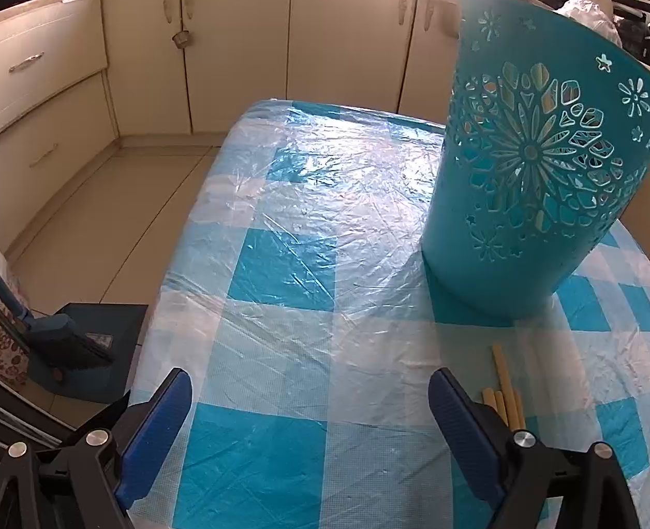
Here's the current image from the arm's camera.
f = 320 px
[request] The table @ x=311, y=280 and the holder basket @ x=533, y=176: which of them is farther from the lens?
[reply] the table
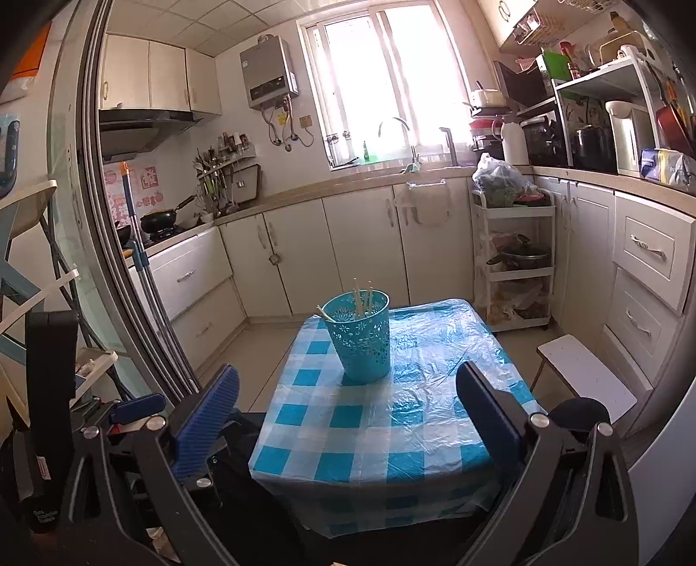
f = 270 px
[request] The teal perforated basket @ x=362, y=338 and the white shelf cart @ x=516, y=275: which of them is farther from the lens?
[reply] the white shelf cart
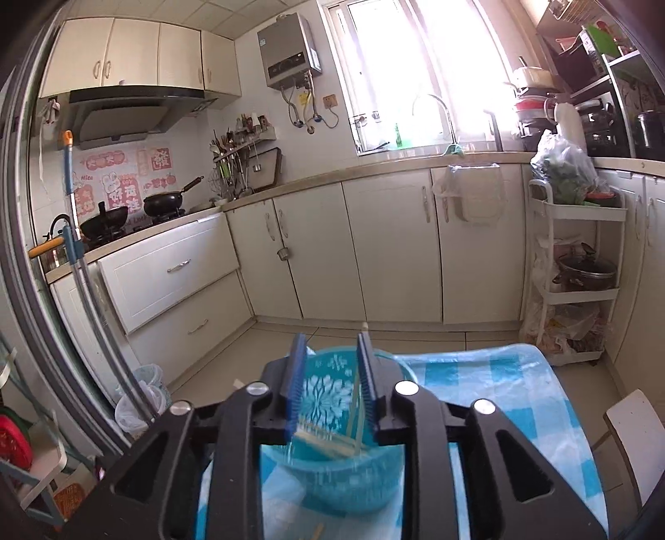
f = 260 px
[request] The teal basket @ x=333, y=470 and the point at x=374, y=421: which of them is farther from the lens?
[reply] the teal basket @ x=333, y=470
